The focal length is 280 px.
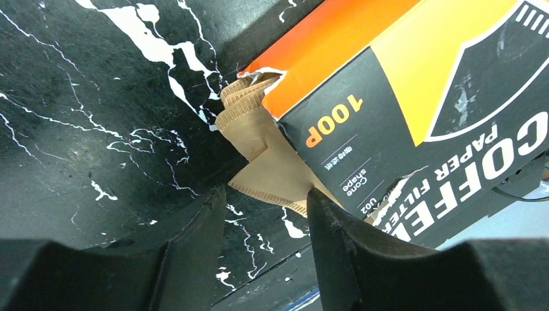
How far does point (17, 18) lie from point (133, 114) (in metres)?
0.051

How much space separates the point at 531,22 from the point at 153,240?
156 mm

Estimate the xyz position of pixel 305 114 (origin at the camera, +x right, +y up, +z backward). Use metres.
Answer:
(0.013, 0.015, -0.097)

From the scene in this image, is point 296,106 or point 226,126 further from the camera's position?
point 226,126

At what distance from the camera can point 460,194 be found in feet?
0.521

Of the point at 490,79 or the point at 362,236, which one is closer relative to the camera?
the point at 362,236

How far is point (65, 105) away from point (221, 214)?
0.084 m

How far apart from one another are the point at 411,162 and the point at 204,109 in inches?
4.01

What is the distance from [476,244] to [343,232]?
0.173ft

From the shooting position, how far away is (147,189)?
0.154m

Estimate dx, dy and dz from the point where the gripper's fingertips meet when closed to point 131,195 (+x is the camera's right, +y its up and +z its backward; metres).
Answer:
(-0.073, -0.003, -0.003)

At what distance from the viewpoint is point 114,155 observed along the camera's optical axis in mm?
138

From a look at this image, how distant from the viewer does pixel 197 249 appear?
91 mm

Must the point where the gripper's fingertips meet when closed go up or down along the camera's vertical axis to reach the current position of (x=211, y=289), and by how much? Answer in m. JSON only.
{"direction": "down", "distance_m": 0.037}

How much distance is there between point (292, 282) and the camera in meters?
0.246

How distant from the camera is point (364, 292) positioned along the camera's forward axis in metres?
0.061

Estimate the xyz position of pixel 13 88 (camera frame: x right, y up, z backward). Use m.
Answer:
(-0.103, 0.028, -0.112)

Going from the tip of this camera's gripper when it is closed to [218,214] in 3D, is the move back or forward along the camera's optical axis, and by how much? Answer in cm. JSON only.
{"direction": "back", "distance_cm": 2.2}

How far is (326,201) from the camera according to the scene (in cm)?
11.6

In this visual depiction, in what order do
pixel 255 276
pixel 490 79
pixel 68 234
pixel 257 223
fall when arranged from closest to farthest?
pixel 490 79 < pixel 68 234 < pixel 257 223 < pixel 255 276

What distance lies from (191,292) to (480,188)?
6.58 inches

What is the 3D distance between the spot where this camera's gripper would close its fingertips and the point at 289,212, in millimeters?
55

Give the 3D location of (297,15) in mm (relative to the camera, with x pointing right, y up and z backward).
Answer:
(13, 67, -131)

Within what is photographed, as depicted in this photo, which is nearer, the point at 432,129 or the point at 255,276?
the point at 432,129

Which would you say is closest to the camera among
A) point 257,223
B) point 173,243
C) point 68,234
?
point 173,243

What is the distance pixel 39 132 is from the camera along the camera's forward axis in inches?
4.84

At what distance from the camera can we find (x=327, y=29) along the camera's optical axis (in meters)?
0.107
